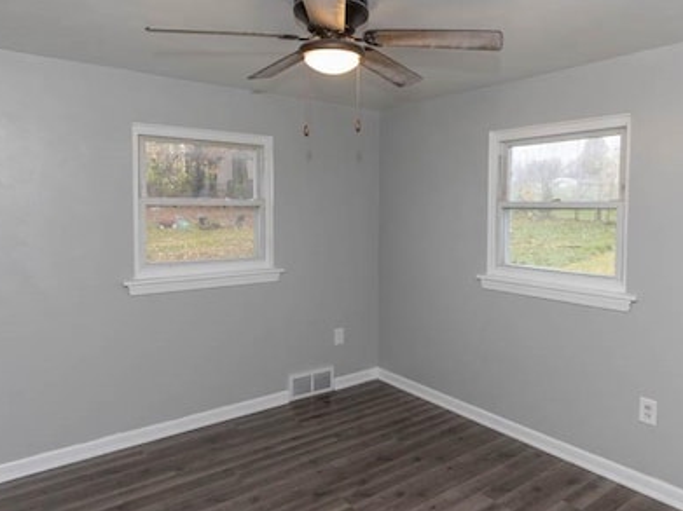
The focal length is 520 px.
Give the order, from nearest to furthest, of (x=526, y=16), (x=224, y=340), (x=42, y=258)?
(x=526, y=16), (x=42, y=258), (x=224, y=340)

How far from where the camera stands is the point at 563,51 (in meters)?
2.66

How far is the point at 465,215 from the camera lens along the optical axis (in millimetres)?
3769

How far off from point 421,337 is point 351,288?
0.73 metres

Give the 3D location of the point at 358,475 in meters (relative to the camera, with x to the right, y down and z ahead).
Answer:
(0.12, 1.26, 3.07)

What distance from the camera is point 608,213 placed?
9.65 ft

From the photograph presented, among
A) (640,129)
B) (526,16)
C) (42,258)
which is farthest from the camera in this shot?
(42,258)

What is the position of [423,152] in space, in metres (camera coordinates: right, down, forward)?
(0.67, -0.83, 4.06)

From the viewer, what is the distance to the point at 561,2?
2040 mm

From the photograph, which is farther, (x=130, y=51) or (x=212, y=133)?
(x=212, y=133)

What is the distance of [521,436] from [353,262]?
1.91 m

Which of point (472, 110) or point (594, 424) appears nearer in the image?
point (594, 424)

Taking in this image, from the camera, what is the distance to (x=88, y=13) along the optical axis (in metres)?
2.39

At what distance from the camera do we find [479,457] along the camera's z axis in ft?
10.6

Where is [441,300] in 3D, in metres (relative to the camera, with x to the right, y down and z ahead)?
(0.79, 0.35, 4.03)

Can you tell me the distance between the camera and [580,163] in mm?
3081

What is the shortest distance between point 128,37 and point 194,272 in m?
1.61

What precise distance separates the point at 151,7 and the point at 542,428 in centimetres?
322

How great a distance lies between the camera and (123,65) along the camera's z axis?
3.24m

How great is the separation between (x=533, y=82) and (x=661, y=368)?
1.87m

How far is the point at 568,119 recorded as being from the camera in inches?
119

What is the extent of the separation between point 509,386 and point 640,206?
150 cm

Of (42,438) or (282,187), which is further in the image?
(282,187)
